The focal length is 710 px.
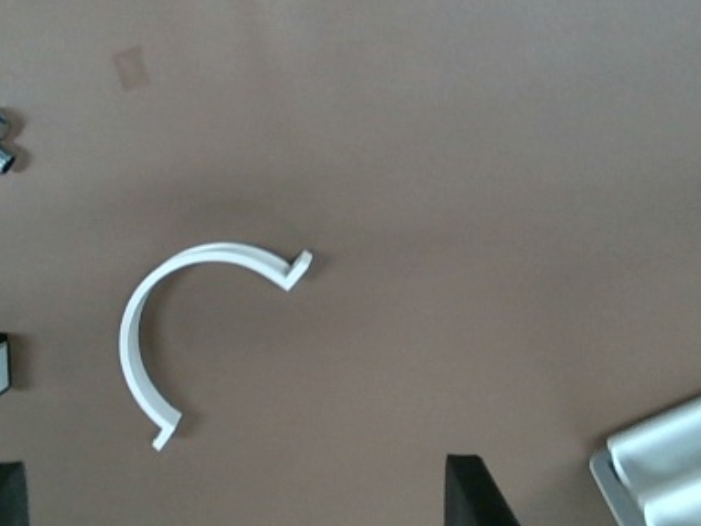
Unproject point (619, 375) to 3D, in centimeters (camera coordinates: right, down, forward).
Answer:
(19.9, 8.2, 55.4)

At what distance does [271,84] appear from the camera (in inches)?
19.77

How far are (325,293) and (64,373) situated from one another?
0.226 meters

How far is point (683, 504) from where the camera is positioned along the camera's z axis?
489 mm

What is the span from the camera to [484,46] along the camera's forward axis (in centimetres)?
49.3

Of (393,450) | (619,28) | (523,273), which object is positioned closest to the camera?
(619,28)

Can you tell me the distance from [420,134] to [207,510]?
0.353 metres

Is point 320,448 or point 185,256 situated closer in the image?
point 185,256

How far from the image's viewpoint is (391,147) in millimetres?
512

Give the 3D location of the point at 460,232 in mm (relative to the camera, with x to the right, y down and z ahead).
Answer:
(80, -23, 528)

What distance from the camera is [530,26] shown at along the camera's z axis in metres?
0.488

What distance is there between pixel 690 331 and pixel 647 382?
1.94 inches

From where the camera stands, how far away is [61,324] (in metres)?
0.556

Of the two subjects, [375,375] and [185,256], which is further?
[375,375]

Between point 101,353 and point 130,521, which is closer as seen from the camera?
point 101,353

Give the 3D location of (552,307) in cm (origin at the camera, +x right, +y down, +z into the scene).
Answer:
(14.7, 3.2, 54.1)

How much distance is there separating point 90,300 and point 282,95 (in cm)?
22.2

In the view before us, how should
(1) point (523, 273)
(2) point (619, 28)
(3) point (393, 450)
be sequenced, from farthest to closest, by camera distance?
(3) point (393, 450), (1) point (523, 273), (2) point (619, 28)

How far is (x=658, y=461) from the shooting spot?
0.549 metres

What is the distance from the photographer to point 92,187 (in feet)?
1.722

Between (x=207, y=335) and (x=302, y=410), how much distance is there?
0.314ft

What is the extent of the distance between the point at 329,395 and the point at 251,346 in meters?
0.073

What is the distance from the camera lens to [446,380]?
55.9cm
